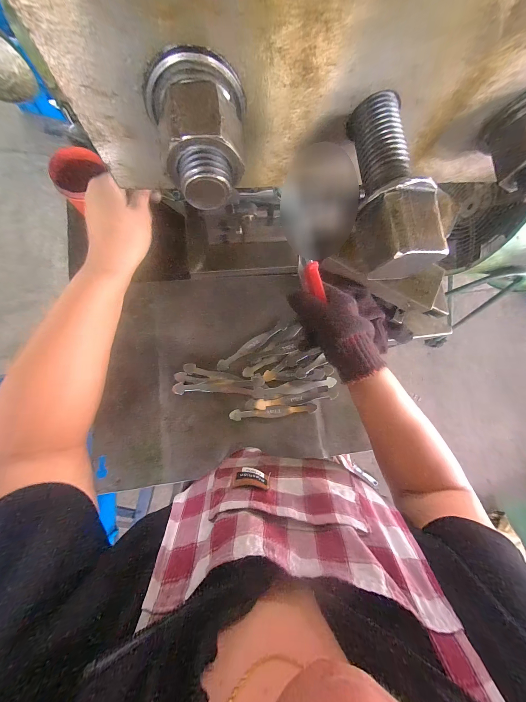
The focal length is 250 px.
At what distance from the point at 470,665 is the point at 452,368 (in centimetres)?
143.7

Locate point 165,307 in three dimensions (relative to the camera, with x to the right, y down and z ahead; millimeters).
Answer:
(-169, -76, 427)

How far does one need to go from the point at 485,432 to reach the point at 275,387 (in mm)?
1497

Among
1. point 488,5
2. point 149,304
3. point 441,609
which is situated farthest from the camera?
point 149,304

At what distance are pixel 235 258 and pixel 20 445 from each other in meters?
0.376

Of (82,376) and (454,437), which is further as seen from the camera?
(454,437)

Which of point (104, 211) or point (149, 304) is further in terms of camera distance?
point (149, 304)

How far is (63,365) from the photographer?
23.5cm

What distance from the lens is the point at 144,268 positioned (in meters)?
0.407

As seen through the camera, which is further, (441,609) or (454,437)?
(454,437)

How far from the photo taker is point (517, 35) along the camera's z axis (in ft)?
0.346

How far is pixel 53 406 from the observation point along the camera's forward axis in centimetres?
23.2

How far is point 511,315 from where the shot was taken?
1.374 m

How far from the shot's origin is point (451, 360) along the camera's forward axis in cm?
129.6

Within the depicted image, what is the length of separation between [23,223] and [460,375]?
241.0 cm

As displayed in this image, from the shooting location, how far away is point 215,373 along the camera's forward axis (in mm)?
417

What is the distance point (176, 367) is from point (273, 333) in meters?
0.177

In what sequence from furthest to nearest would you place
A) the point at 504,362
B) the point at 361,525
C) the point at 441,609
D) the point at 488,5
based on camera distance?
the point at 504,362 → the point at 361,525 → the point at 441,609 → the point at 488,5

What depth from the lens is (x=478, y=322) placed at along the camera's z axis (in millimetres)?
1302

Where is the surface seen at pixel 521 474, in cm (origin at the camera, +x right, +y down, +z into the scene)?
(136.4, 65.2, 129.6)

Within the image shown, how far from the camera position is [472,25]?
0.334 ft

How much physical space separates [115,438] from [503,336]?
6.345 ft

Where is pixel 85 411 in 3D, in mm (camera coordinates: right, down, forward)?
(-192, 65, 266)
